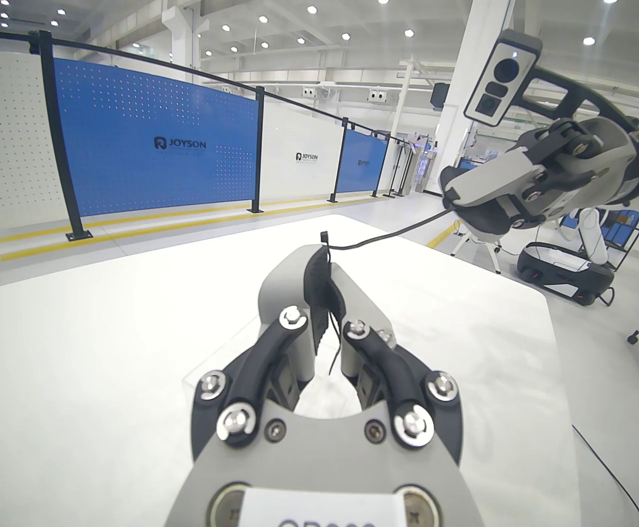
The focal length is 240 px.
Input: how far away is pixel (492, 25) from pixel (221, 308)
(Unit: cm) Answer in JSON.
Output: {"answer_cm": 473}
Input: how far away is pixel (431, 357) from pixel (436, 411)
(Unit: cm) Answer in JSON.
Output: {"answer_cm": 26}
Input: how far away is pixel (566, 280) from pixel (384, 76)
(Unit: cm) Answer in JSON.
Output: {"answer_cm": 508}
